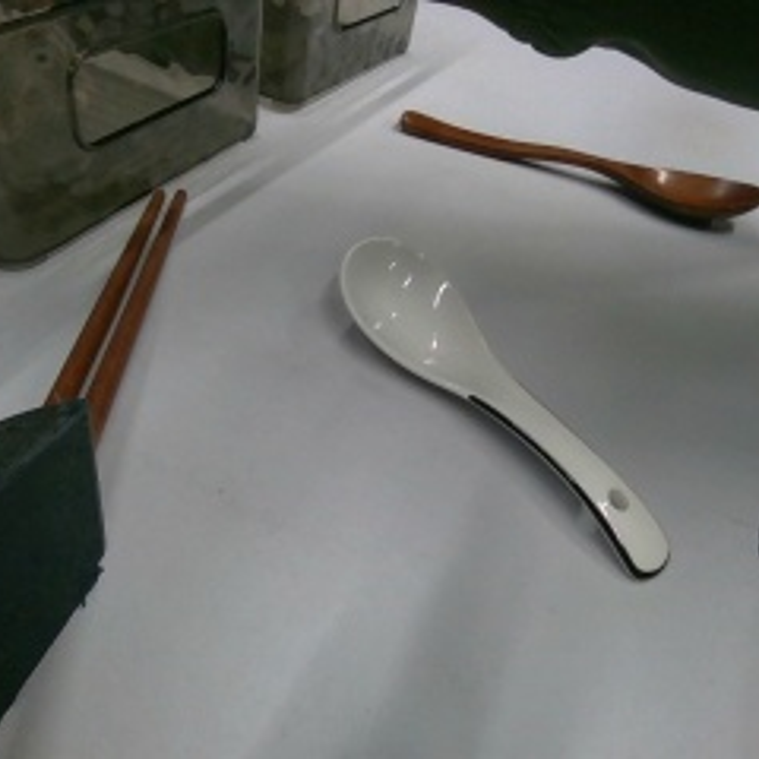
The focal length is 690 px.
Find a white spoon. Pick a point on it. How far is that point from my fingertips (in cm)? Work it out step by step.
Where the fingertips would meet: pixel (428, 424), depth ≈ 11.4 cm
White spoon: pixel (491, 393), depth ≈ 20.6 cm
Forward = object depth − fingertip depth = 20.6 − 11.4 = 9.2 cm
Right of the fingertips ≈ 2.7 cm
Down from the fingertips ≈ -0.3 cm
Straight-line distance = √(forward² + right² + down²) = √(9.2² + 2.7² + (-0.3)²) = 9.6 cm
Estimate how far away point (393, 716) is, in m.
0.147
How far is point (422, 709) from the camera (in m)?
0.149
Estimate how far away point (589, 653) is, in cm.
16.5
